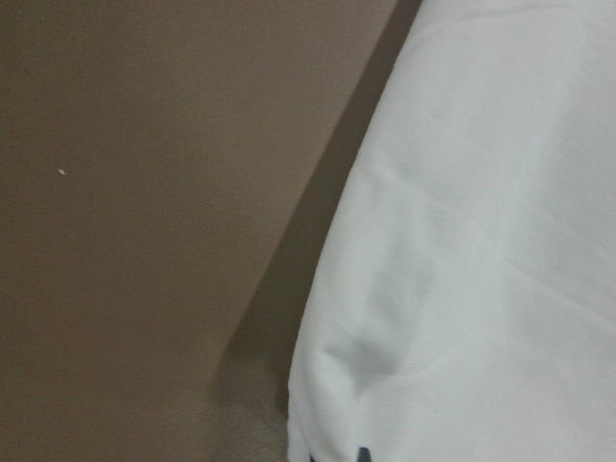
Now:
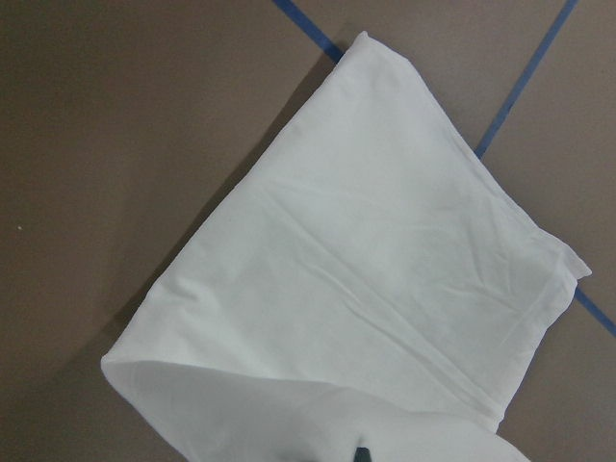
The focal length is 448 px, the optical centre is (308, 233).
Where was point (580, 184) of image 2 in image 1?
out of view
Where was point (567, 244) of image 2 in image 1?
out of view
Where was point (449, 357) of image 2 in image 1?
out of view
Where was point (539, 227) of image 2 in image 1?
out of view
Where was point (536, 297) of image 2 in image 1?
out of view
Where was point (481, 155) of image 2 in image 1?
out of view
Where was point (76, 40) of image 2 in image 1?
out of view
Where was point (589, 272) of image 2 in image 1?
out of view
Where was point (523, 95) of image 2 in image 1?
out of view
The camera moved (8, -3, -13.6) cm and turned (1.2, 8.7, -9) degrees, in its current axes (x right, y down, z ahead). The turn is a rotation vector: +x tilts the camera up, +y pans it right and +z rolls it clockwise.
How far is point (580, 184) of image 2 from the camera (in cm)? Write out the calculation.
Match in image 1: out of view, so can't triangulate
Depth ≈ 44.4 cm
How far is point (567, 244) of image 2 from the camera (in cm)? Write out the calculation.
Match in image 1: out of view, so can't triangulate
Depth ≈ 44.0 cm
